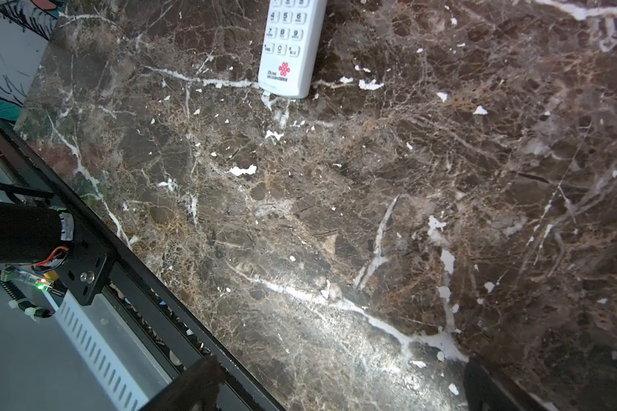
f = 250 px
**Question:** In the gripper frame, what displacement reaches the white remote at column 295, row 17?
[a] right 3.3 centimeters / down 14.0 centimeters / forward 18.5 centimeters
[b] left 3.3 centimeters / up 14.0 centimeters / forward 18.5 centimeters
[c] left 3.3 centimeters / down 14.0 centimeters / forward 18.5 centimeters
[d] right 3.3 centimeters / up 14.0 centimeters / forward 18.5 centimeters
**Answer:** [b]

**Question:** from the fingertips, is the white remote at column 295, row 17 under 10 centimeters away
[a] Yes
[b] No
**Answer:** [b]

